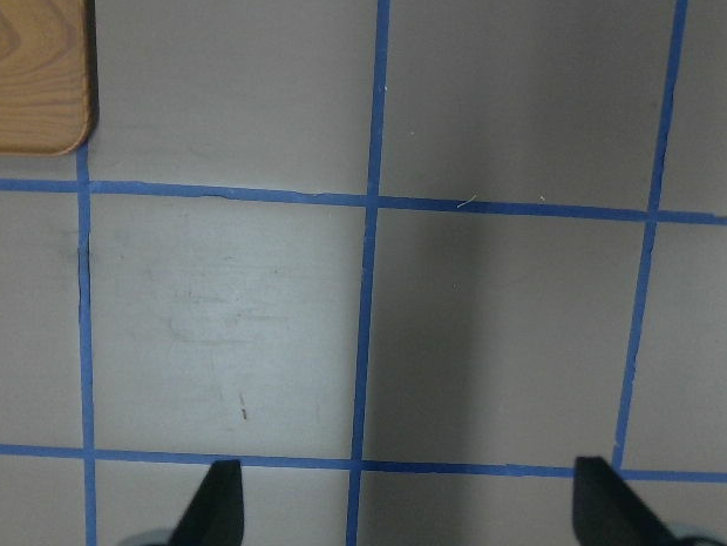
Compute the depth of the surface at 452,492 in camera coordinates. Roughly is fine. Roughly 50 centimetres.
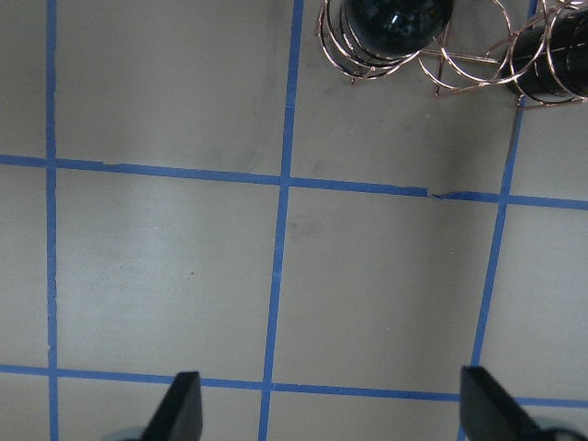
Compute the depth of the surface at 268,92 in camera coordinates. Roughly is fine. Roughly 43 centimetres.
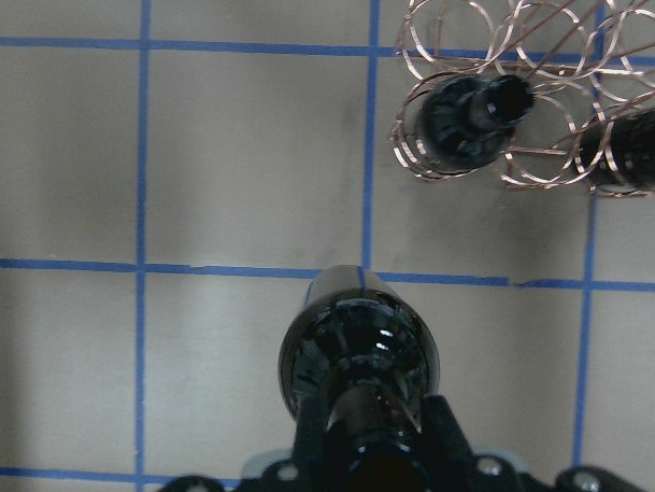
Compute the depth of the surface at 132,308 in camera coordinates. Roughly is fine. Roughly 55 centimetres.
